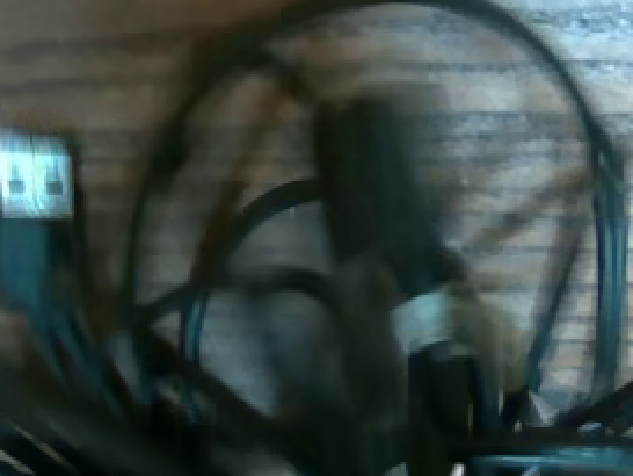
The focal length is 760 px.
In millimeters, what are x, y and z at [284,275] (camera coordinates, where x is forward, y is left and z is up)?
(153, 6, -8)

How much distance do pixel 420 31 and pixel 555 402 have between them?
0.084 meters

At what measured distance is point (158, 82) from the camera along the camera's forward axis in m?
0.142

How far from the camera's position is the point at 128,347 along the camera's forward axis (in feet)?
0.524

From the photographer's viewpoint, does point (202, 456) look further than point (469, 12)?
Yes

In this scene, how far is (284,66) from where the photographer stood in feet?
0.456

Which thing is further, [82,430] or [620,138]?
[82,430]

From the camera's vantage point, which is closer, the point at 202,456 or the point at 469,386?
the point at 469,386

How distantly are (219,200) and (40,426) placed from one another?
0.063 metres

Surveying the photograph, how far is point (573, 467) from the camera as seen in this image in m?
0.162

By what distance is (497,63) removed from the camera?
13.6 cm

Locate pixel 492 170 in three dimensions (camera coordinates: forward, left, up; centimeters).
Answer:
(14.3, -3.4, 1.3)

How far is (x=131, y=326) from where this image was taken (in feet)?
0.520

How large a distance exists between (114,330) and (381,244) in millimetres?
57

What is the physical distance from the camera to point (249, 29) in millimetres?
137

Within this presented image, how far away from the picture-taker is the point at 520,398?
15.9 cm

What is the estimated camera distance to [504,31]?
0.134 meters

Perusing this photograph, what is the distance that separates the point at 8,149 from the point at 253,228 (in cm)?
4.6

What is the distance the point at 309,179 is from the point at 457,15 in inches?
1.58

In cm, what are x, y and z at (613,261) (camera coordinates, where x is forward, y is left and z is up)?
(14.7, -6.1, -0.4)

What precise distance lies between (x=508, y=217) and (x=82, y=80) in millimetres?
82
